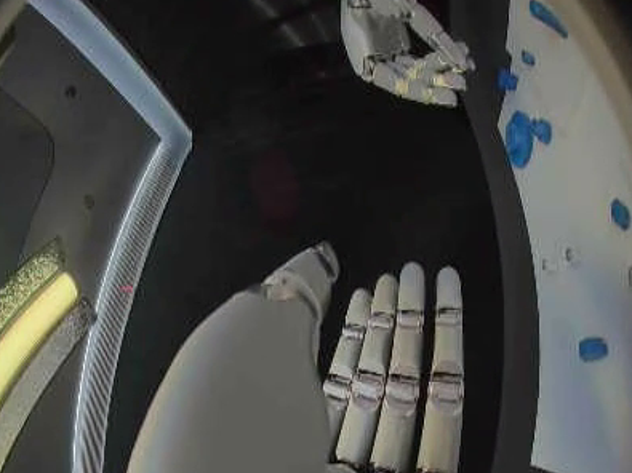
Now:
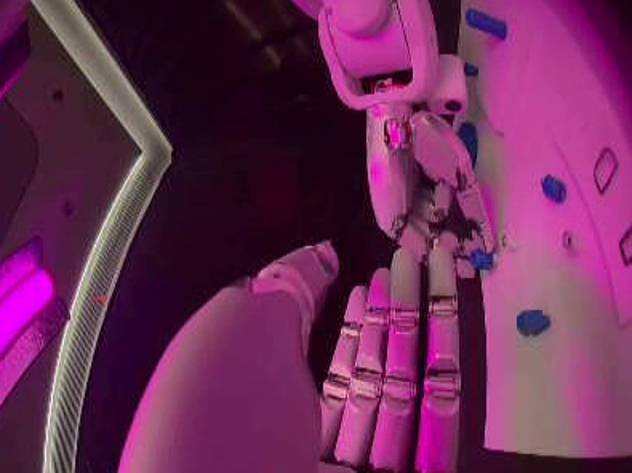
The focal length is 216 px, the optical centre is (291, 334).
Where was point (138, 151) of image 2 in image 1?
[157, 138]
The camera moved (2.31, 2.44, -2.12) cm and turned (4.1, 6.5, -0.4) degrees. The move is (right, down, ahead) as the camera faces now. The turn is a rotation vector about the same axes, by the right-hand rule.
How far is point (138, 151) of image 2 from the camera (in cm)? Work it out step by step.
Same point in image 1: (157, 138)
Lens distortion: too large to triangulate
Depth ≈ 128.6 cm
